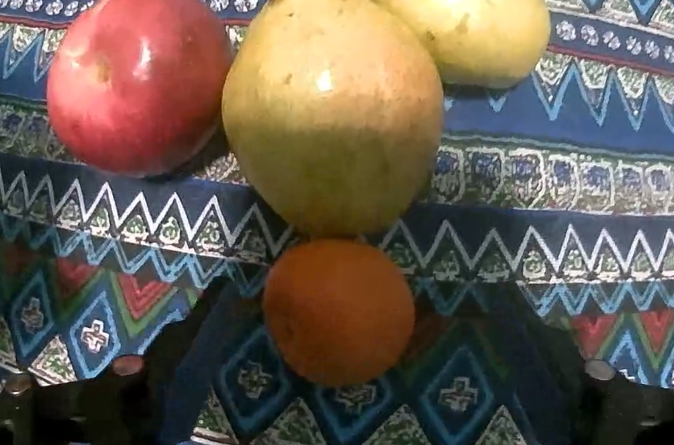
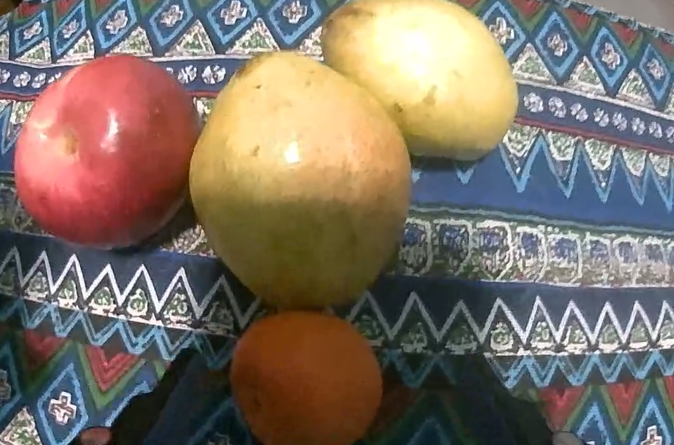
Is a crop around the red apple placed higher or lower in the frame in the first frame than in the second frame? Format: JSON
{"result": "higher"}
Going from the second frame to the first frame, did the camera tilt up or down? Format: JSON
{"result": "down"}
